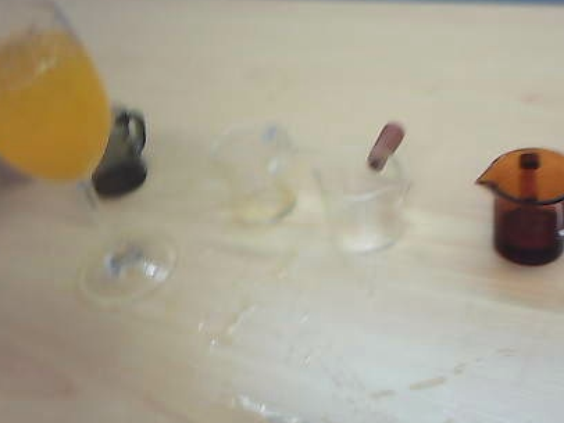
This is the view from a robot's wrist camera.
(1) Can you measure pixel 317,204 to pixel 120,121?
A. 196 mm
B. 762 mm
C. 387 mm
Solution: A.
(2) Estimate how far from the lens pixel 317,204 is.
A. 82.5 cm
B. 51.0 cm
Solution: B.
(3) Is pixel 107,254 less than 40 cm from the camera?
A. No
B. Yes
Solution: A.
